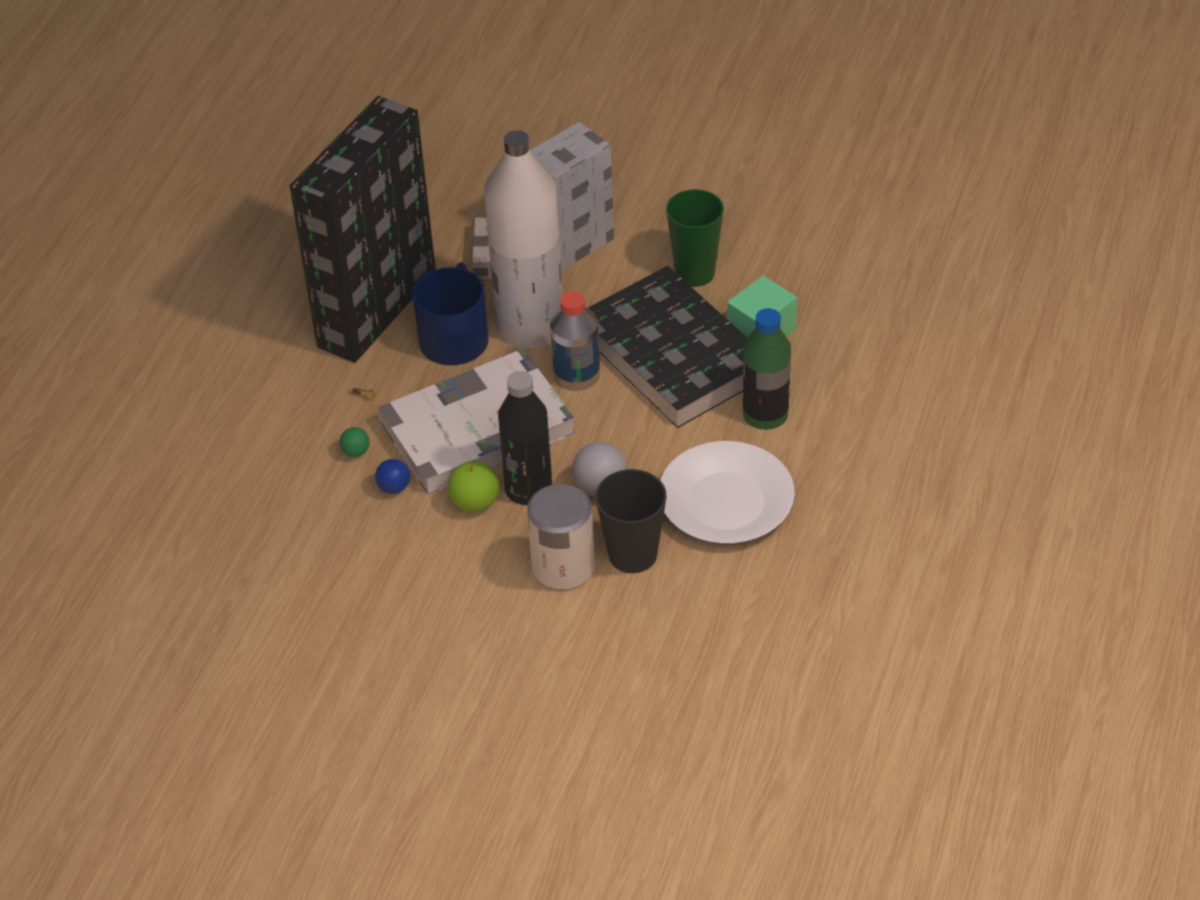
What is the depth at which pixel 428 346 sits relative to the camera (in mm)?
3033

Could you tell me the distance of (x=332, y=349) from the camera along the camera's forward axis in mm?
3057

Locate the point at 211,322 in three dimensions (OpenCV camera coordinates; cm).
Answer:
(-50.4, -16.6, 311.1)

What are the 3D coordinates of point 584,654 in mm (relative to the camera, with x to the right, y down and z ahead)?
(-18, 233, 2728)

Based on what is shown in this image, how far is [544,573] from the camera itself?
2.776m

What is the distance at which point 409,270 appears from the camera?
3.090 meters

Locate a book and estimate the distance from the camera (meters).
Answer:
(671, 345), 3.010 meters

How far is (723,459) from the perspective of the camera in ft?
9.537

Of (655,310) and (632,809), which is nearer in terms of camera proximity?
(632,809)

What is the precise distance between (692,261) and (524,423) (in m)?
0.426

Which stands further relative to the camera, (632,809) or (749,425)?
(749,425)

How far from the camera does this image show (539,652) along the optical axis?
2732mm

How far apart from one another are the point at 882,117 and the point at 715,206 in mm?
389

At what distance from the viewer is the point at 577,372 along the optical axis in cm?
298.3

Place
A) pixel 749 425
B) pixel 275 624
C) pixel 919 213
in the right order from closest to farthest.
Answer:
1. pixel 275 624
2. pixel 749 425
3. pixel 919 213

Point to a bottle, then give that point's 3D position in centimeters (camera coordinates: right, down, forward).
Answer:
(523,244), at (-9.3, -25.1, 292.9)

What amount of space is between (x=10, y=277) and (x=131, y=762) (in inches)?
32.56

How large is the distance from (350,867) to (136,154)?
1.228 meters

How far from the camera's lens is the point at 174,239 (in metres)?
3.221
